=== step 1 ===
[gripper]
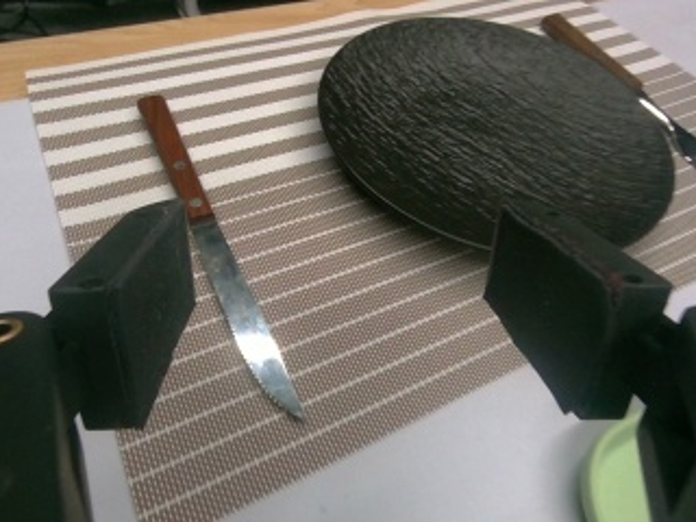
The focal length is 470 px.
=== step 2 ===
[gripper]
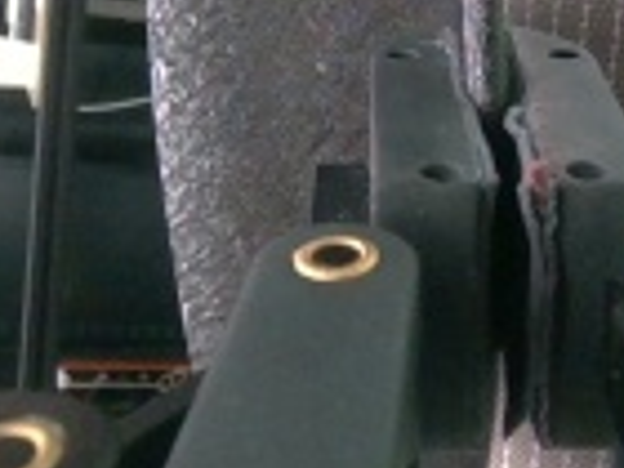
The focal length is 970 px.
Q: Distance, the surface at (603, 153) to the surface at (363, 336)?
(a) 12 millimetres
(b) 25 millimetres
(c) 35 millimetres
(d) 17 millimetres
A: (c) 35 millimetres
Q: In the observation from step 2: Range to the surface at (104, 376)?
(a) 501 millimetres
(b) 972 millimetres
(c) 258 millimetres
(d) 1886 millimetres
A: (d) 1886 millimetres
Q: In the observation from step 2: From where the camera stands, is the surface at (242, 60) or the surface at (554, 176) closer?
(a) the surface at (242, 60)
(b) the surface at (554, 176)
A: (b) the surface at (554, 176)
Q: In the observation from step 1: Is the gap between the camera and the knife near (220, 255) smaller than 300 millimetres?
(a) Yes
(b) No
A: (a) Yes
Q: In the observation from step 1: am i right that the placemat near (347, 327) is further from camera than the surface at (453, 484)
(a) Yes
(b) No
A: (a) Yes
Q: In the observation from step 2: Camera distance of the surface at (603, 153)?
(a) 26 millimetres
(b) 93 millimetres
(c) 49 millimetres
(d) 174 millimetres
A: (b) 93 millimetres
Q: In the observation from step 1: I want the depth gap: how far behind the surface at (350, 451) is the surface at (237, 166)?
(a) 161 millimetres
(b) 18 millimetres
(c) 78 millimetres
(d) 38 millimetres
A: (c) 78 millimetres
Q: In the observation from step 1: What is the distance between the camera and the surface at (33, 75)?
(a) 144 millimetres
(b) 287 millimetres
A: (b) 287 millimetres
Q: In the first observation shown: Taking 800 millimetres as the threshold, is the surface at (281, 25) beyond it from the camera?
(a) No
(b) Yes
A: (a) No
